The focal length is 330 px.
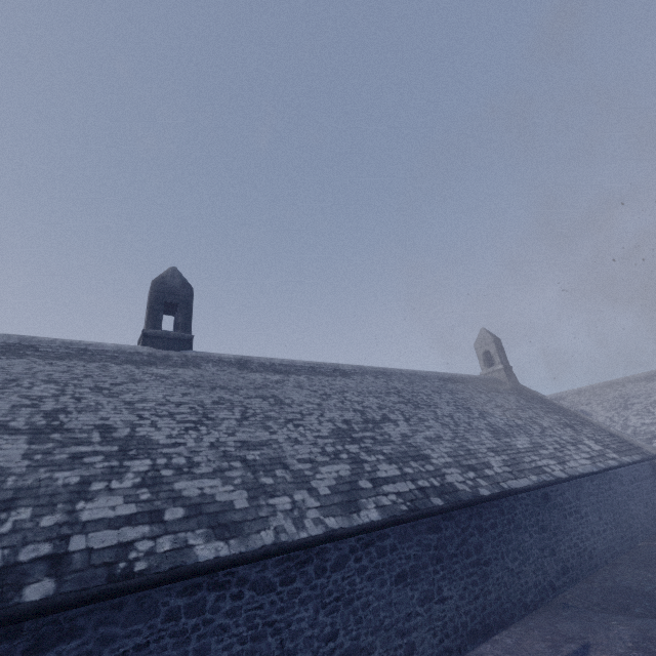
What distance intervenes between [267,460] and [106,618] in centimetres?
404

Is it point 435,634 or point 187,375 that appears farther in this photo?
point 187,375

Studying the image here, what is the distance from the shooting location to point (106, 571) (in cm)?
477

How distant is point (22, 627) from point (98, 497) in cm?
187

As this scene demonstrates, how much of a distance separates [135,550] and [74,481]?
1.98 meters

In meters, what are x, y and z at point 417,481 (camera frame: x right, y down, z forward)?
(2.50, 4.26, 9.12)

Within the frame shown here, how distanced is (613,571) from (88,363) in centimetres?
1839

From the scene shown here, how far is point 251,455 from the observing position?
827 cm

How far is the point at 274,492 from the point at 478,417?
11456 mm

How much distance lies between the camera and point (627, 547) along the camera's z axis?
12672mm

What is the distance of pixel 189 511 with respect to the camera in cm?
611

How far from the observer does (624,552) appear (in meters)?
12.4

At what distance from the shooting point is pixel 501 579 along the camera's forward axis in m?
8.68

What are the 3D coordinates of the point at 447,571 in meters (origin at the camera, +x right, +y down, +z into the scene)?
(2.87, 5.85, 7.89)

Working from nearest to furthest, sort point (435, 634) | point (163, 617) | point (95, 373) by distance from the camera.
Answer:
point (163, 617)
point (435, 634)
point (95, 373)

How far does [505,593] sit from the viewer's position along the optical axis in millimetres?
8562

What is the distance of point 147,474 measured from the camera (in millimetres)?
6699

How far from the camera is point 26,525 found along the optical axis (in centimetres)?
507

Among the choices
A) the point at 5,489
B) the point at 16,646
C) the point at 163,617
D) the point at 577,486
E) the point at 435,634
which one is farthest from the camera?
the point at 577,486

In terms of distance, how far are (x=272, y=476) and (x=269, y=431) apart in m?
1.96

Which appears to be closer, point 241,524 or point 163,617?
point 163,617

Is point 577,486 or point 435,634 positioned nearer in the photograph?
point 435,634

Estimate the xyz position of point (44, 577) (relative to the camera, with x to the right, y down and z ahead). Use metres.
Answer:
(-3.87, 3.41, 4.48)
